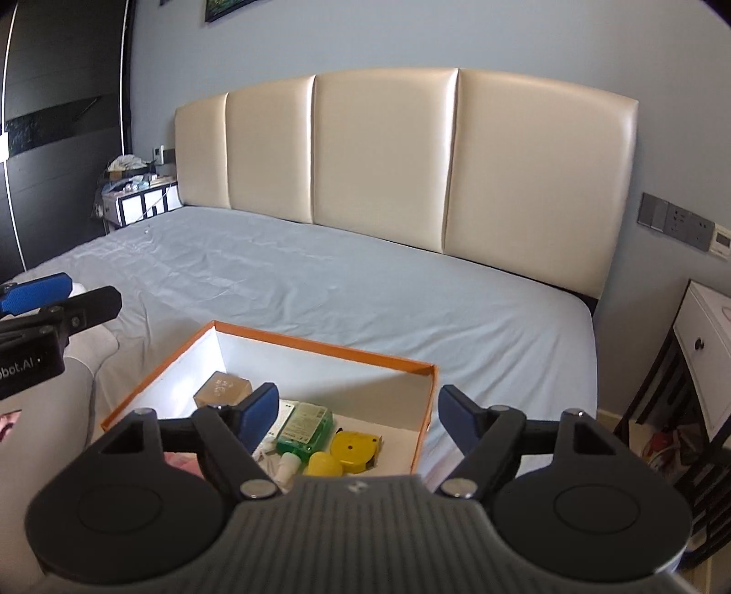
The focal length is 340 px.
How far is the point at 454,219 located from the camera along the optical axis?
0.878 metres

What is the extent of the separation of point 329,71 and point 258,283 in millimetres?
758

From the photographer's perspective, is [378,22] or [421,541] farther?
[378,22]

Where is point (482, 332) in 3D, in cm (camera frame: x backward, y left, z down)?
(-61.6, -22.6, 4.4)

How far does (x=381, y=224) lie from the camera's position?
3.305ft

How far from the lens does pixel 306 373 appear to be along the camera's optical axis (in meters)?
0.418

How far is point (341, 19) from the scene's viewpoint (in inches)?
32.26

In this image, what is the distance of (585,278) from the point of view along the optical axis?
739 mm

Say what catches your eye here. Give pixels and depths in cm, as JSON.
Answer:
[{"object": "green bottle", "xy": [304, 426], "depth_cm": 38.6}, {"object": "small white bottle", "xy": [287, 466], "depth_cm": 34.4}, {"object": "cream padded headboard", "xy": [401, 155], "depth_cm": 87.4}, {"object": "orange-rimmed white box", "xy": [320, 349], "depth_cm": 39.0}, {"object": "bed", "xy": [320, 283], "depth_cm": 78.3}, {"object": "yellow round case", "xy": [356, 450], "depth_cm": 36.9}]

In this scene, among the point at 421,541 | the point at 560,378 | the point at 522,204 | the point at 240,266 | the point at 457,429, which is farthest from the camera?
the point at 240,266

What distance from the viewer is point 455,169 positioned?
2.681 feet

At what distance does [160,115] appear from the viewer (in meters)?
1.532

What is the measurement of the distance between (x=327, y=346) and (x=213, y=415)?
11.76 inches

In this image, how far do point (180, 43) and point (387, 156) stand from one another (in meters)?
1.469

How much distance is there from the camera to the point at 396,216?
968 mm

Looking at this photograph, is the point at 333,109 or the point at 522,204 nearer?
the point at 522,204

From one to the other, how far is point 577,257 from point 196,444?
0.888 metres

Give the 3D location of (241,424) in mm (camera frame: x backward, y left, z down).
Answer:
(-98, 38, 36)
